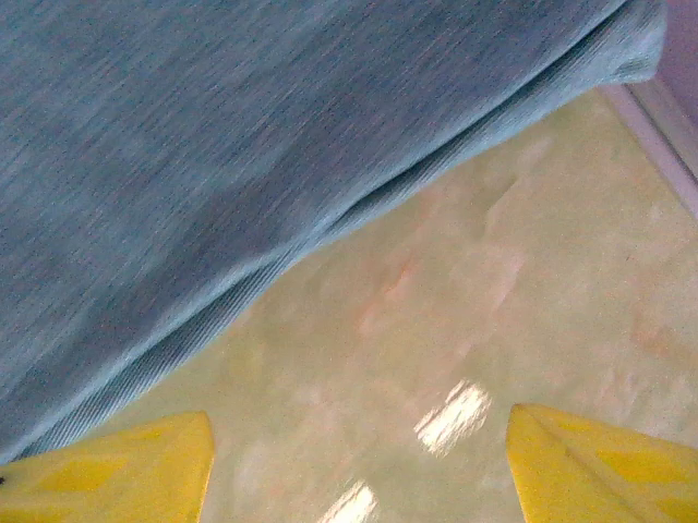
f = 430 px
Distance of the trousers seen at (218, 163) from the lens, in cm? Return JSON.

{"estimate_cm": 14.5}

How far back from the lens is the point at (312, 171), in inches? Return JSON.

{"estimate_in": 5.8}

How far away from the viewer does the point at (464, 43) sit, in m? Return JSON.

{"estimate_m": 0.150}

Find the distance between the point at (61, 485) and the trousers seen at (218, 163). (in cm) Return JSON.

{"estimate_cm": 10.4}

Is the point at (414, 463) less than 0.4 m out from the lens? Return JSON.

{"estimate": true}

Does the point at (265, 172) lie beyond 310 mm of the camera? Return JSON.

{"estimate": false}

